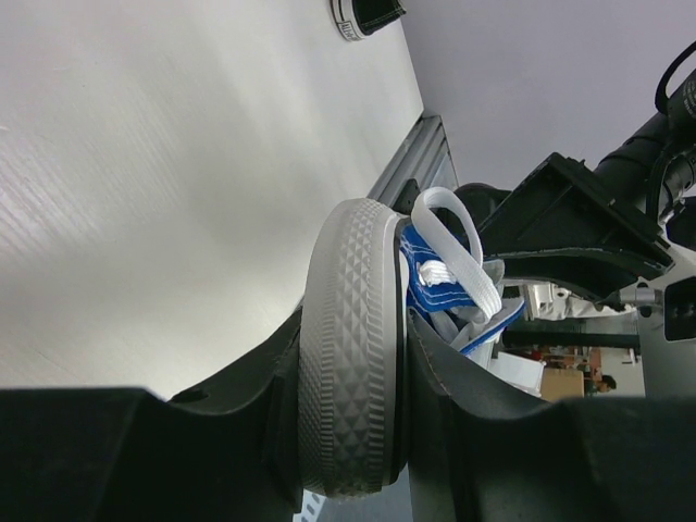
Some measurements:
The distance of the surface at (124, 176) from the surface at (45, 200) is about 5 centimetres.
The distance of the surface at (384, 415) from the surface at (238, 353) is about 25 centimetres.
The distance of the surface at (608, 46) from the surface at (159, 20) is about 62 centimetres.
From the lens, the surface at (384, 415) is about 11 centimetres away.
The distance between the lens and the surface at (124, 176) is 25 centimetres.
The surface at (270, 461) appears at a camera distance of 8 centimetres.
